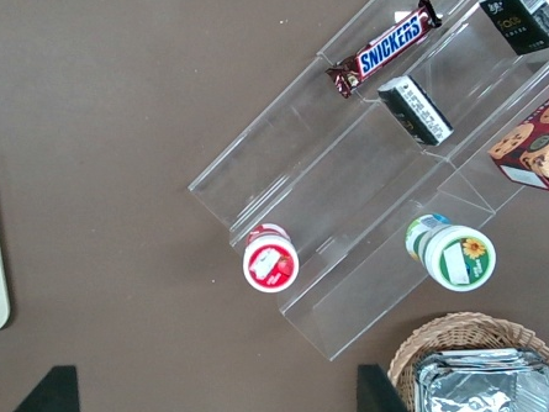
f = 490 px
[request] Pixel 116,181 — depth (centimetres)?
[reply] 60.2 centimetres
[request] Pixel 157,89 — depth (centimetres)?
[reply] 58.4 centimetres
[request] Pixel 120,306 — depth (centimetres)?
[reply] 62.9 centimetres
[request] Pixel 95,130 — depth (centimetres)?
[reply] 59.0 centimetres
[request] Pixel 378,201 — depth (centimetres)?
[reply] 61.7 centimetres
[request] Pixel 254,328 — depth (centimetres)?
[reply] 64.0 centimetres
